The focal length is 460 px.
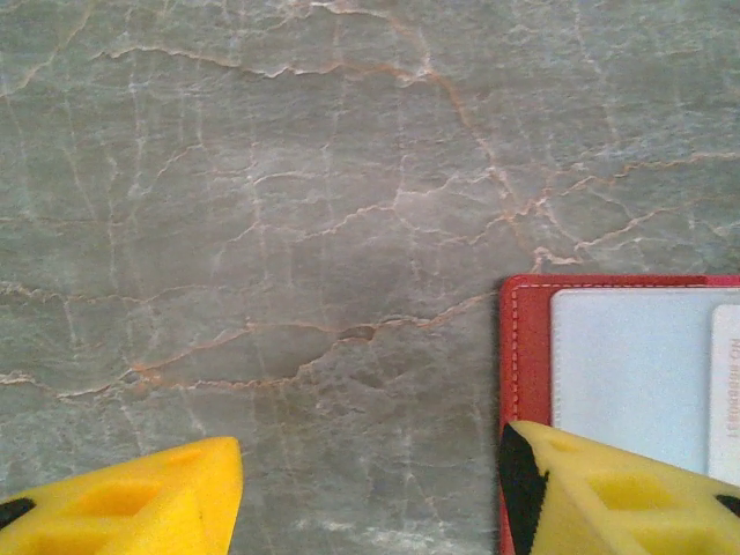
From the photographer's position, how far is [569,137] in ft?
0.45

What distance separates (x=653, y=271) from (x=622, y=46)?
0.07 metres

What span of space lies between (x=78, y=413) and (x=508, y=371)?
0.13 metres

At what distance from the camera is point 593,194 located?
135 millimetres

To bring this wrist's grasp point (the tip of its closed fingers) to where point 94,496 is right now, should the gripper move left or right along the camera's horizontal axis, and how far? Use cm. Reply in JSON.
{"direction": "left", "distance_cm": 4.3}

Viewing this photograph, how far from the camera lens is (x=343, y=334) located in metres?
0.14

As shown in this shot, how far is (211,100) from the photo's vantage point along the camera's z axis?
13.9 centimetres

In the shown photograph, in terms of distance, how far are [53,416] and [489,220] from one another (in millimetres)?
145

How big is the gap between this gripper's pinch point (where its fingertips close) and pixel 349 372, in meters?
0.04

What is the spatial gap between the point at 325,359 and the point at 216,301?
0.04 m

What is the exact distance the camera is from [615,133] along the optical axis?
0.14 m

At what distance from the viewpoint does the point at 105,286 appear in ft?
0.45

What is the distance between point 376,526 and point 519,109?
13.2cm

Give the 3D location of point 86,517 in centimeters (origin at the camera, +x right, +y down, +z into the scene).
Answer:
(-3.8, 3.2, 6.1)

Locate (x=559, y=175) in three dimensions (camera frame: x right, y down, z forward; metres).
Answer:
(0.058, -0.031, 0.136)

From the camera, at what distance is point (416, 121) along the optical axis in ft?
0.45

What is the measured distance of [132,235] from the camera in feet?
0.45

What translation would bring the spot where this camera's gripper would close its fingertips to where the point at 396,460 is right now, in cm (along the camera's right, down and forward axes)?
(0.8, 1.9, 4.1)

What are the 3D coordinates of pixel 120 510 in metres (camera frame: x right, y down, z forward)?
(-0.039, 0.037, 0.072)

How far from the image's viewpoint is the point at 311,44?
5.46 inches

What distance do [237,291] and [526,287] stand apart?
0.09 m

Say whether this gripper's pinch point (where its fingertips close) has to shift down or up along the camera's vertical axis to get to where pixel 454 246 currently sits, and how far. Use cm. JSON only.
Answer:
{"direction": "up", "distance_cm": 4.4}
